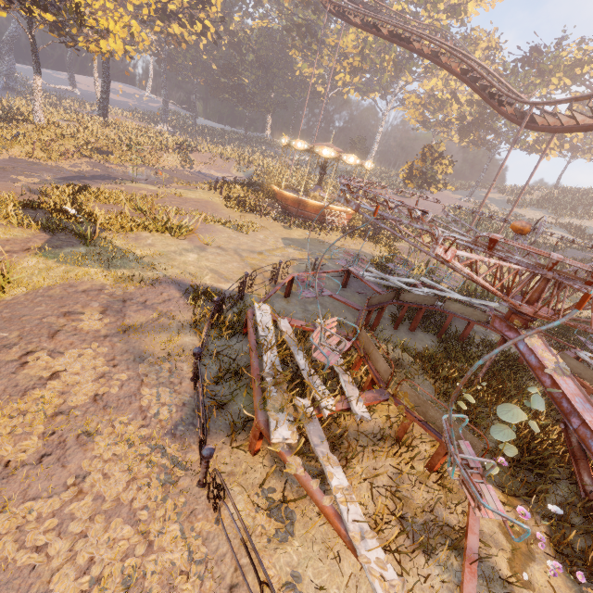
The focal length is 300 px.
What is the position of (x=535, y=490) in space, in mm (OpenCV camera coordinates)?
(4143, 3371, 5148)

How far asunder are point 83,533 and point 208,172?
3665 cm

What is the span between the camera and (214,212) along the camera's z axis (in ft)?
58.1

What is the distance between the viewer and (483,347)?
396 inches

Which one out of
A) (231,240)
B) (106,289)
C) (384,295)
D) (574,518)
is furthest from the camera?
(231,240)

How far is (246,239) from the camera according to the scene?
1462 centimetres

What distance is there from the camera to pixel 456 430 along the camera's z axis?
4.84 m

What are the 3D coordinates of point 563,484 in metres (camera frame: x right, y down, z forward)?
(5.12, 3.59, 5.68)

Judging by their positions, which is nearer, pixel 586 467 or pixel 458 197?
pixel 586 467

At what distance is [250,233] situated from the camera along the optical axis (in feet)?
51.3

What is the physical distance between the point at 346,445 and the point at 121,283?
276 inches

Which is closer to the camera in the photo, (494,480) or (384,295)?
(494,480)

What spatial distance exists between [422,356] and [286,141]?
64.5 feet

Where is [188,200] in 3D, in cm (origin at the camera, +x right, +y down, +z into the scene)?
(-669, -594, 1838)

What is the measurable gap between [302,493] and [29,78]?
4085 inches

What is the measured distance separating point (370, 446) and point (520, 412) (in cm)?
234

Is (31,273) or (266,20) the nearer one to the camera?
(31,273)

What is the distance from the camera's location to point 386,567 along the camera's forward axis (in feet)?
10.1

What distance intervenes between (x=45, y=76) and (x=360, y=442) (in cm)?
11791

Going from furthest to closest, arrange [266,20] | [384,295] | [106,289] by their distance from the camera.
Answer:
[266,20] > [384,295] > [106,289]

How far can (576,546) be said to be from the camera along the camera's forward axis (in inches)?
184

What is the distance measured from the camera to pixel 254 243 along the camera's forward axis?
14.3 meters

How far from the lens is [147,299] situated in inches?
303
